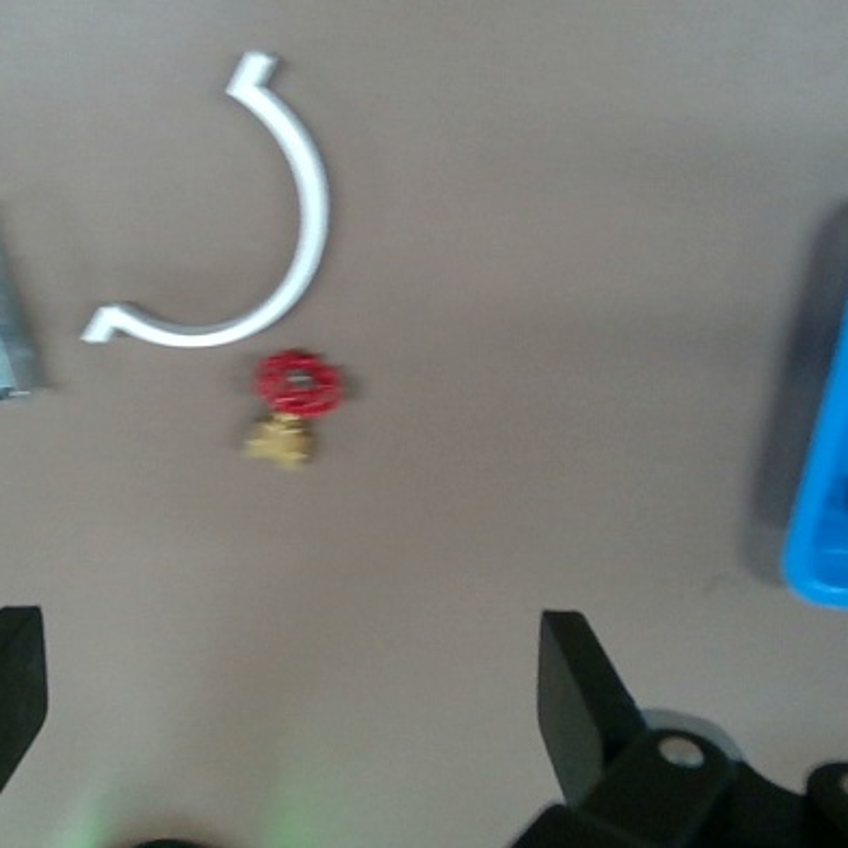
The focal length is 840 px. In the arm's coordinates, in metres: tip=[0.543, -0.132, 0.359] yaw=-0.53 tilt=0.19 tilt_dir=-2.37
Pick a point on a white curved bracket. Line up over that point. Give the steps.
White curved bracket: at (113, 319)
Spot straight below the gripper: (356, 280)
Offset right in the picture ≈ -0.146 m
Offset up in the picture ≈ -0.017 m
Picture right, in the arm's axes = (cos(yaw), sin(yaw)) = (cos(-0.53), sin(-0.53)) = (0.863, -0.506)
Picture up, in the arm's axes = (-sin(yaw), cos(yaw)) = (0.506, 0.863)
Move = offset right · picture right + offset up · picture up = -0.146 · (0.863, -0.506) + (-0.017) · (0.506, 0.863) = (-0.135, 0.059) m
New position = tip + move = (0.543, -0.132) + (-0.135, 0.059) = (0.408, -0.073) m
Length of the move = √((-0.135)² + 0.059²) = 0.147 m
Lined up before the move (within 0.02 m)? 0.147 ≥ 0.02, so no
